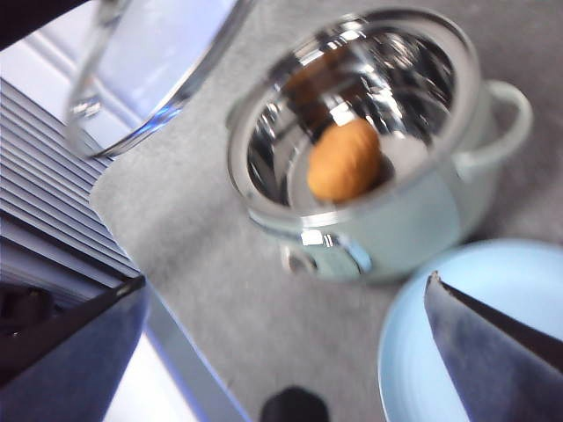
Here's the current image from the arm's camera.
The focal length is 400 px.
- What's the range from the camera to the surface at (469, 286)?
- 348 millimetres
- What's the range from the camera to the surface at (230, 192)?
- 581 millimetres
- What's the range from the camera to the surface at (259, 353)?
- 422 millimetres
- What's the range from the camera to the surface at (301, 404)?
- 129 millimetres
- What's the range from the camera to the surface at (385, 150)?
- 455 millimetres
- What's the range from the camera to the surface at (376, 72)?
- 414 millimetres
